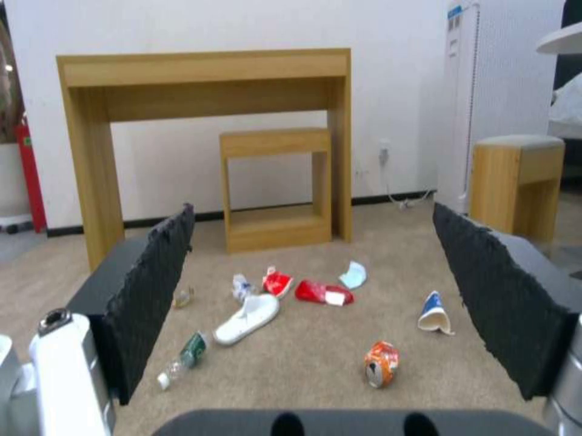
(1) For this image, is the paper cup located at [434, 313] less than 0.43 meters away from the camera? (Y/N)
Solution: N
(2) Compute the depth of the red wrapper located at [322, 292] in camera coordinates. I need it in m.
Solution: 1.10 meters
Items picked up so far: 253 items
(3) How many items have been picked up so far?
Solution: So far, 253 items have been picked up.
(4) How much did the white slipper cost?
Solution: Can't tell from the photo.
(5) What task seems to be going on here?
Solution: The gripper seems to be there to pick up litter from the floor.
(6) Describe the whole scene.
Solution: Several pieces of litter and a white slipper lie on a beige carpeted floor, between the two dark fingers of a gripper. Behind them stand a wooden table and a smaller wooden piece of furniture against a white wall. A wooden stool with a pale top is off to the right.
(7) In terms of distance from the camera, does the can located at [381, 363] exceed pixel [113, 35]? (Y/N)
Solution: N
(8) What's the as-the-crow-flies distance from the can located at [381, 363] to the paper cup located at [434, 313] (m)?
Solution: 0.29 meters
